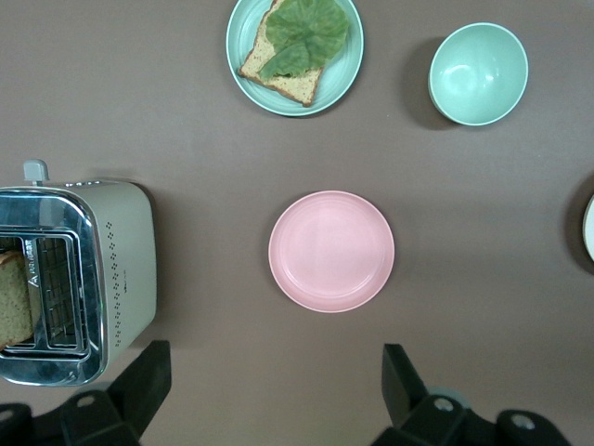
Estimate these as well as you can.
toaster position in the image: [74, 278]
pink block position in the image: Not in this picture
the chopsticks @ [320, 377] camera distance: Not in this picture
